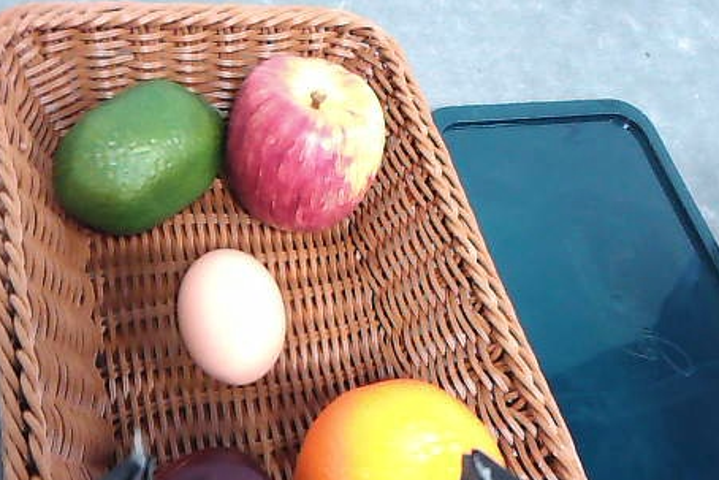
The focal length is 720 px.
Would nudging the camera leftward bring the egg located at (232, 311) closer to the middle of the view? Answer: yes
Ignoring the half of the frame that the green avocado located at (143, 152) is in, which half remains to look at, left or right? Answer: right
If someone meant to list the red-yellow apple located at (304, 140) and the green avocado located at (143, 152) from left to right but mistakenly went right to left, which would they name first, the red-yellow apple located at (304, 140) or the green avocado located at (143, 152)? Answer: the red-yellow apple
